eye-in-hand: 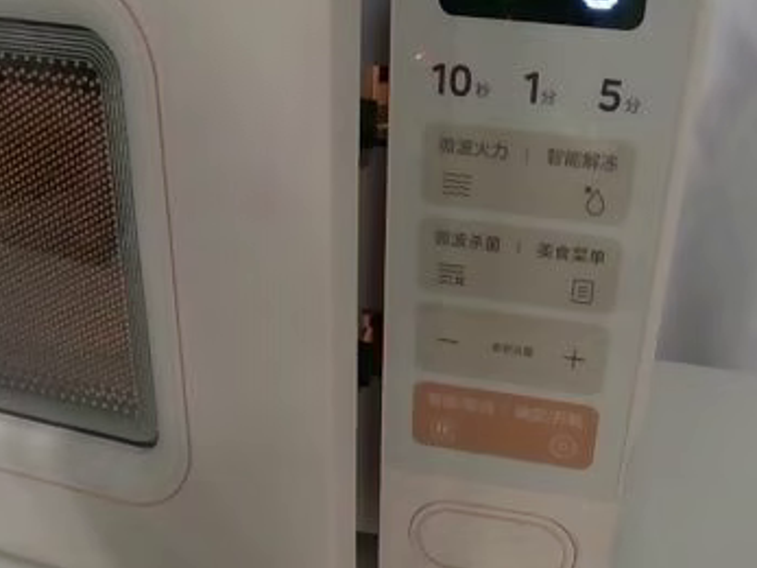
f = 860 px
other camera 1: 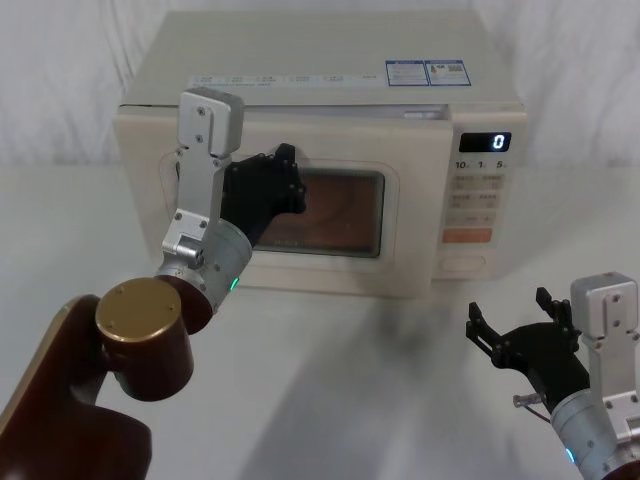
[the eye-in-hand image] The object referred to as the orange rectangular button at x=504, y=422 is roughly 59 millimeters long.
